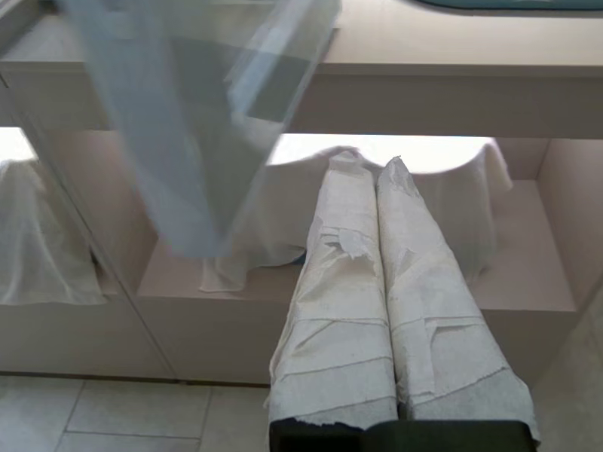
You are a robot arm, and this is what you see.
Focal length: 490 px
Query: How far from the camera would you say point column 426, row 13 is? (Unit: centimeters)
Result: about 59.3 cm
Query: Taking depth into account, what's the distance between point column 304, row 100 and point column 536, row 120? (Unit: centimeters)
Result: about 27.4 cm
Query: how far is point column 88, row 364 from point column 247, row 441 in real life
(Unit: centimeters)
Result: about 41.9 cm
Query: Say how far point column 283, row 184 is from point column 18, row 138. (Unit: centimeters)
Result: about 50.9 cm
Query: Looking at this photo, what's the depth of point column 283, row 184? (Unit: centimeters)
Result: about 82.3 cm
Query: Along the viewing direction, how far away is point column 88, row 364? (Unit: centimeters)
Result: about 119.8 cm
